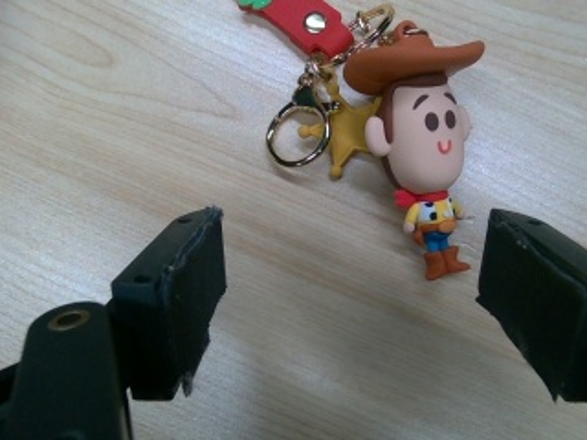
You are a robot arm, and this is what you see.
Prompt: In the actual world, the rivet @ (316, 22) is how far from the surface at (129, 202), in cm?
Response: 8.7 centimeters

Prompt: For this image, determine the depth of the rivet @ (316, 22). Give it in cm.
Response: 13.3 centimeters

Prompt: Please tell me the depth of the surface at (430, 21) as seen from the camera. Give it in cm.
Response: 13.8 centimeters

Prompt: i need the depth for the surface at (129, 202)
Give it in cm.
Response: 13.6 centimeters

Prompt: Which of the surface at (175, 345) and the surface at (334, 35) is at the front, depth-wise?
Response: the surface at (175, 345)

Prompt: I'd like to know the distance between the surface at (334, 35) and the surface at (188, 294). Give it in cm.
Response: 9.8 centimeters

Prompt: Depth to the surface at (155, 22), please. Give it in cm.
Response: 14.4 centimeters

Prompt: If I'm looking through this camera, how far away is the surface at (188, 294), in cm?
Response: 7.8 centimeters

